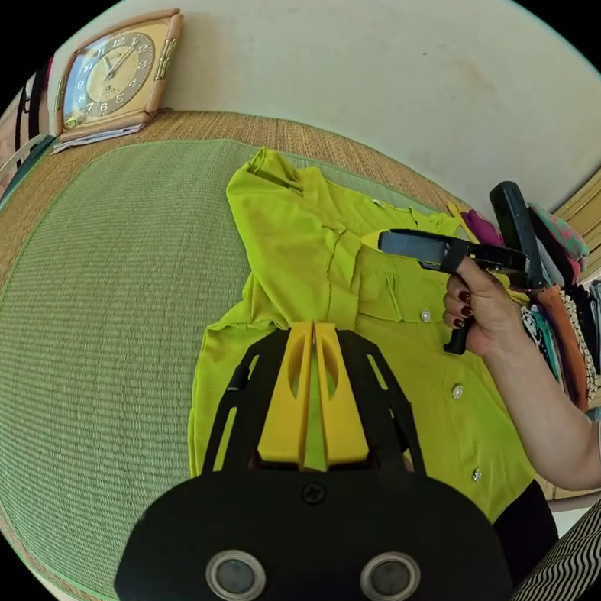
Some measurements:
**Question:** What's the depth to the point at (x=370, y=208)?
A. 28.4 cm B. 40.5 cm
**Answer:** B

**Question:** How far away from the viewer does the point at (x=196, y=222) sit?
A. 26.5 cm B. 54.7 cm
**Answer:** A

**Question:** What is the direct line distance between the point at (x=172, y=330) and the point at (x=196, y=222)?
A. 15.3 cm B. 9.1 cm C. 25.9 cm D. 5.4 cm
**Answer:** A

